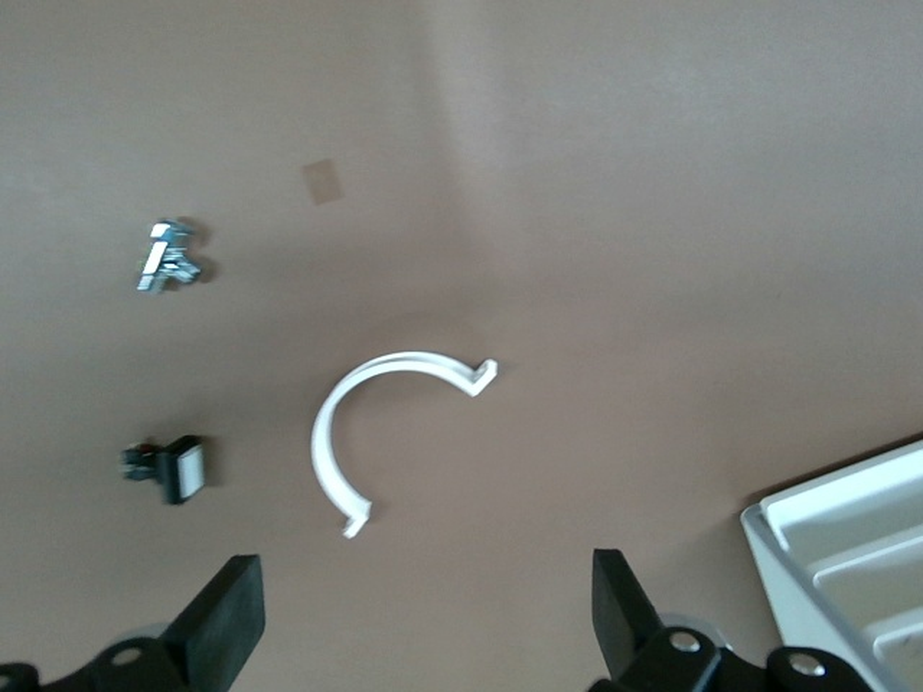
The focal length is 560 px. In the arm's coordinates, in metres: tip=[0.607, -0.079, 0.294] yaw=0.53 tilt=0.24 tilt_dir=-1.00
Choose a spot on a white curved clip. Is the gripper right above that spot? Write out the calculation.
White curved clip: pixel (336, 401)
Spot straight below the gripper: (448, 309)
Offset right in the image: about -0.093 m
Offset up in the image: about -0.072 m
Image right, in the arm's axes = (cos(yaw), sin(yaw)) = (cos(0.53), sin(0.53)) = (0.863, 0.506)
Image up, in the arm's axes = (-sin(yaw), cos(yaw)) = (-0.506, 0.863)
Move = offset right * image right + offset up * image up = -0.093 * (0.863, 0.506) + (-0.072) * (-0.506, 0.863) = (-0.044, -0.109) m
New position = tip + move = (0.607, -0.079) + (-0.044, -0.109) = (0.563, -0.188) m
Length of the move = sqrt((-0.044)^2 + (-0.109)^2) = 0.118 m
Lined up (within 0.02 m)? 0.118 >= 0.02, so no
